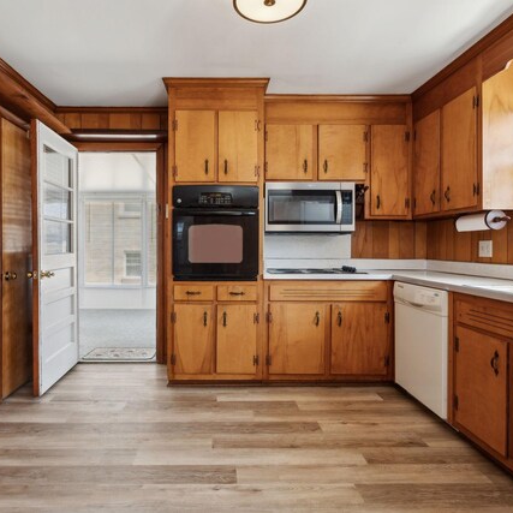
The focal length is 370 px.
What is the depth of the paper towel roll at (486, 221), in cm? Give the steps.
Opposite edges: (454, 223), (510, 219)
Actual size ~ 37.1 cm
Apparent size = sqrt((510 - 454)**2 + (223 - 219)**2) = 56 px
Depth = focal length * actual size / apparent size = 370 * 37.1 / 56 = 245.1 cm
